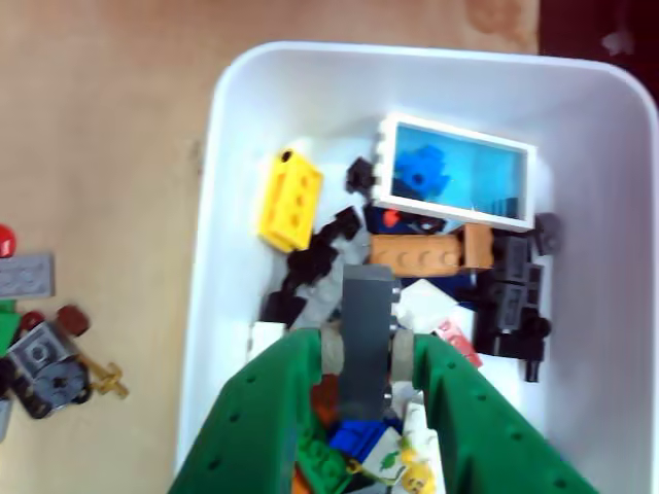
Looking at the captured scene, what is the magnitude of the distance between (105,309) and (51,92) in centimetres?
15.4

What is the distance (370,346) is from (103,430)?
0.190 metres

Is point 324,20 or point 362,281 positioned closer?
point 362,281

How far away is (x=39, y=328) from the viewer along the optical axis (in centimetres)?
21.3

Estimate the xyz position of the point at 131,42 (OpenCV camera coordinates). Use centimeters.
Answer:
(-13.6, -14.5, 24.7)

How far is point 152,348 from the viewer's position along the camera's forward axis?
224mm

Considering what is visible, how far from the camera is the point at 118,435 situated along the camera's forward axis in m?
0.218

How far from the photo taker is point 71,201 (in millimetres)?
234

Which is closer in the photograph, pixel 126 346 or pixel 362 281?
pixel 362 281

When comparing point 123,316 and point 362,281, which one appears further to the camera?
point 123,316

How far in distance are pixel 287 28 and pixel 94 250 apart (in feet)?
0.650

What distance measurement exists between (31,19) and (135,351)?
24.9 cm

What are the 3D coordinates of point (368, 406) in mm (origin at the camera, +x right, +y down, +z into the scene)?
(16, 60, 139)

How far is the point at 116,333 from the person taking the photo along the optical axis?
0.225 meters

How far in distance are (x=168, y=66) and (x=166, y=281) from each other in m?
0.147

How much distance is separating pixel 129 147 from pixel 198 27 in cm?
9.7

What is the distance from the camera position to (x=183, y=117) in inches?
9.51

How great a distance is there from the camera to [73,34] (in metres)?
0.248

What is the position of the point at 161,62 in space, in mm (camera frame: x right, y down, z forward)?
(-114, -130, 246)

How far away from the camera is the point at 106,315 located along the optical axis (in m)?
0.226

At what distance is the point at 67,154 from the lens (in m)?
0.238
